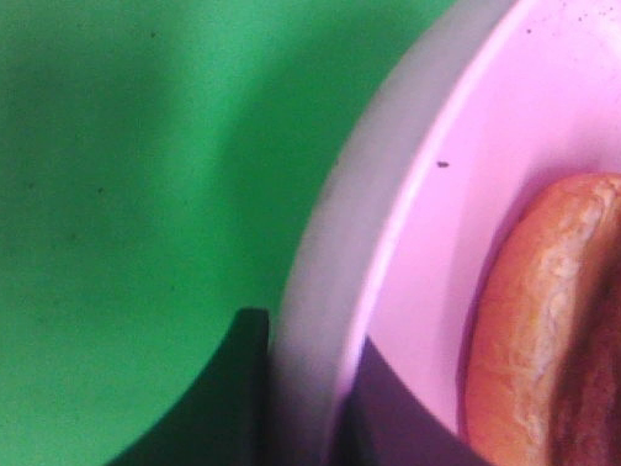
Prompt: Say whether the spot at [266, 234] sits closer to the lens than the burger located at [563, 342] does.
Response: No.

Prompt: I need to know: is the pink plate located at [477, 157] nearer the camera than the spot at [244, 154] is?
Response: Yes.

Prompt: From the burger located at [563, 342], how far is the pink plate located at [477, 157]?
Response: It comes to 4.5 centimeters.

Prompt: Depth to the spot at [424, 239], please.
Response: It's 13.5 centimeters away.

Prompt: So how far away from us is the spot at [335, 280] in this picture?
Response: Maybe 8.4 centimeters.

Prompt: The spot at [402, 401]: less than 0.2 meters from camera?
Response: Yes.

